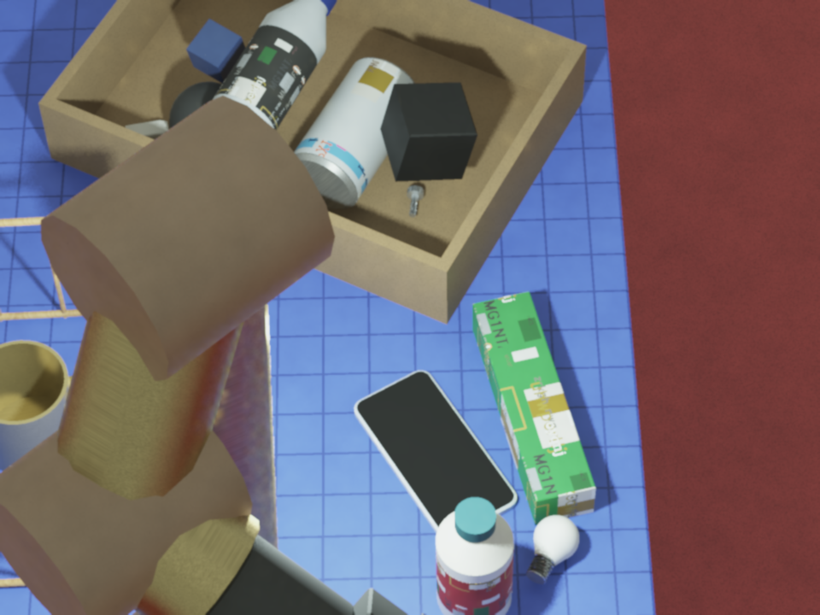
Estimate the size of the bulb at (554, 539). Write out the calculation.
Actual size ≈ 4.6 cm
Endpoints: (528, 566), (571, 522)
Size in the image = √((571 - 528)² + (566 - 522)²) = 62 px
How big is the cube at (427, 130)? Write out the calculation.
Actual size ≈ 7.9 cm
Endpoints: (426, 82), (430, 179)
Size in the image = √((430 - 426)² + (179 - 82)²) = 97 px
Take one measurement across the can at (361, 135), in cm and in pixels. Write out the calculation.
Actual size ≈ 6.3 cm
Endpoints: (323, 110), (386, 152)
Size in the image = √((386 - 323)² + (152 - 110)²) = 76 px
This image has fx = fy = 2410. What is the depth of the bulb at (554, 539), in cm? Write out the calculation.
Depth = focal length × actual size / size in the image = 2410 × 4.6 / 62 = 178.8 cm
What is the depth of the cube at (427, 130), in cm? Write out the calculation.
Depth = focal length × actual size / size in the image = 2410 × 7.9 / 97 = 196.3 cm
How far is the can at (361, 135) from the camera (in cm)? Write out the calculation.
Depth = focal length × actual size / size in the image = 2410 × 6.3 / 76 = 199.8 cm
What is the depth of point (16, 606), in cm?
182.6
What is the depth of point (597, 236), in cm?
201.0
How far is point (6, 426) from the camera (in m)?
1.825
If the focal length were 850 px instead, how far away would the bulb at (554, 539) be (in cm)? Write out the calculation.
Depth = focal length × actual size / size in the image = 850 × 4.6 / 62 = 63.1 cm
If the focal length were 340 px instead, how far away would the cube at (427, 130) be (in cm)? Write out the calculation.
Depth = focal length × actual size / size in the image = 340 × 7.9 / 97 = 27.7 cm
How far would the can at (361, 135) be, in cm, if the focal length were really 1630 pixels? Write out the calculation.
Depth = focal length × actual size / size in the image = 1630 × 6.3 / 76 = 135.1 cm
